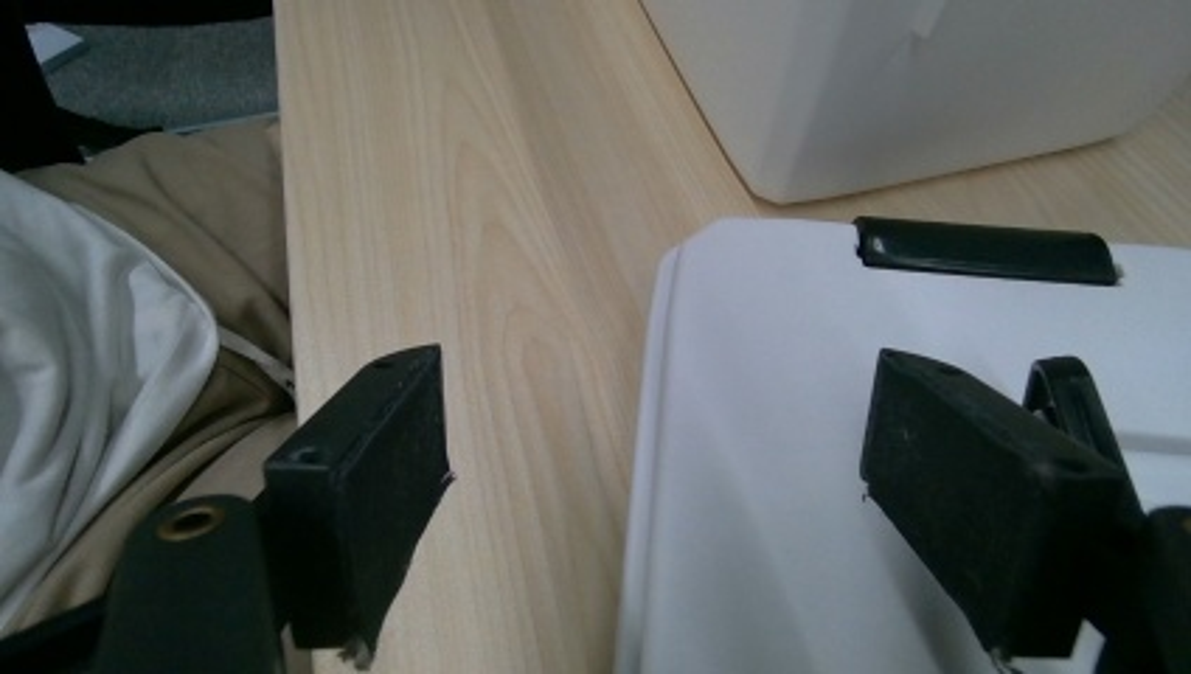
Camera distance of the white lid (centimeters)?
14.0 cm
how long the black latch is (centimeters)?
6.9 cm
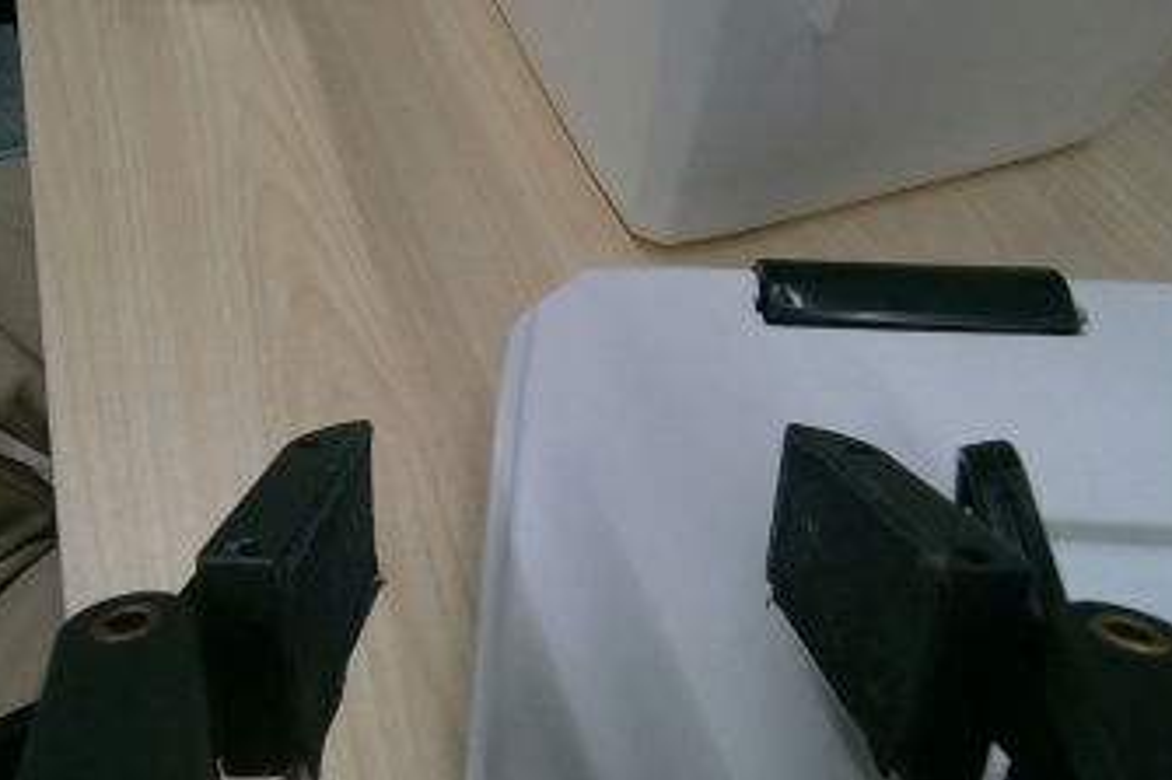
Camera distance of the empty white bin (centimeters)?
17.8 cm
